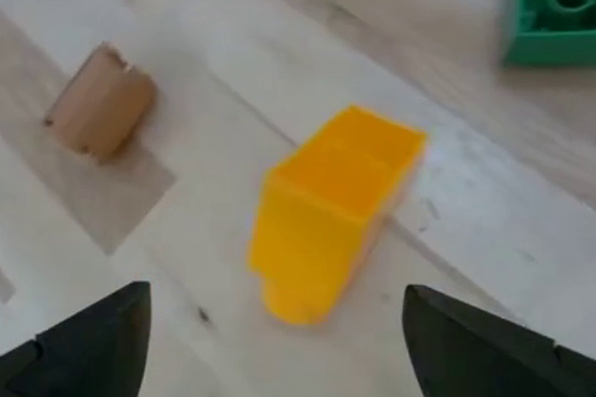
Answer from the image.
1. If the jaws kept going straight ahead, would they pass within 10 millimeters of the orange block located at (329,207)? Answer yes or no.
No
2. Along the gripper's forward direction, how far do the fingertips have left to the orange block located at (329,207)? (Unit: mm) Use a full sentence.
The remaining forward travel before the fingers are even with the orange block located at (329,207) is 34 millimeters.
